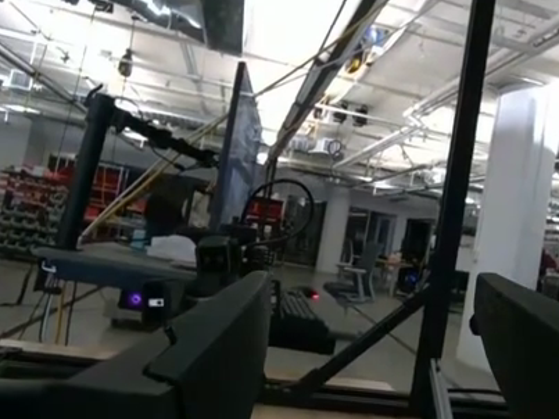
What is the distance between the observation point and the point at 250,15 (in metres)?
3.743

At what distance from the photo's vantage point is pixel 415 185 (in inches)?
196.27

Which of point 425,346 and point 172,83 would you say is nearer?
point 425,346

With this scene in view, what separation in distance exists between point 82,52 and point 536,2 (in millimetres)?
4026

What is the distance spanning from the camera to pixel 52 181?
4.293m

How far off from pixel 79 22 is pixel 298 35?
200.3 cm

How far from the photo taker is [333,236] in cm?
501.0

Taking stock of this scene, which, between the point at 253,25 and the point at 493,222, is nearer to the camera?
the point at 493,222

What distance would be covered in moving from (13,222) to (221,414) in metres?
4.552

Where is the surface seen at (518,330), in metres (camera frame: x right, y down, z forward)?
(0.045, 0.023, 0.080)

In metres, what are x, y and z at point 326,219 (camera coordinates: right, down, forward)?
(0.548, 0.118, 5.088)

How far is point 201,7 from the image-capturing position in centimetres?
351.9

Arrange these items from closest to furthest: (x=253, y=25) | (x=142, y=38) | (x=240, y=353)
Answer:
(x=240, y=353)
(x=253, y=25)
(x=142, y=38)

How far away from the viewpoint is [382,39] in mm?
3575

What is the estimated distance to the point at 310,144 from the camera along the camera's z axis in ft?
17.008

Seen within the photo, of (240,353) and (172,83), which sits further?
(172,83)

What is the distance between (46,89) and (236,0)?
253.8 cm

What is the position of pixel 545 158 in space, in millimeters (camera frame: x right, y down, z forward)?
(2155, -412, 3398)

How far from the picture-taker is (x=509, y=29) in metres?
3.030

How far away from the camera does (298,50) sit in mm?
4047

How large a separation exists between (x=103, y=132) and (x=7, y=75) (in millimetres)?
4394

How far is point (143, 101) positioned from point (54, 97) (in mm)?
854

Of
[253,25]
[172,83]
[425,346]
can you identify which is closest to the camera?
[425,346]
